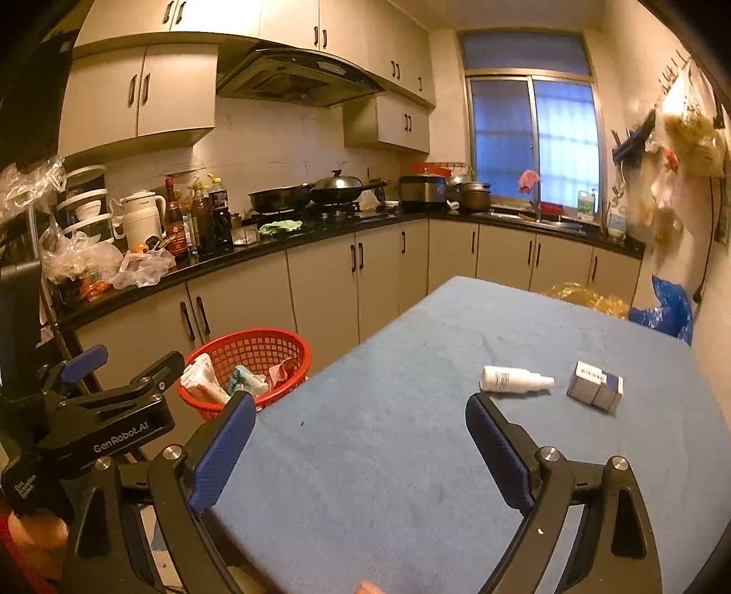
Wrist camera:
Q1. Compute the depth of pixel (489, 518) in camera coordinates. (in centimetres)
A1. 16.5

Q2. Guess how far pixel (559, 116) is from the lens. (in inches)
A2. 53.2

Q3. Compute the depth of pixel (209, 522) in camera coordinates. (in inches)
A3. 6.4

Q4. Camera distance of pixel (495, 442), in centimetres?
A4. 8.2

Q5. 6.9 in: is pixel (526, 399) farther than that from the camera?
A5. yes

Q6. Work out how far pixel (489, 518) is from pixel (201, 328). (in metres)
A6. 0.886

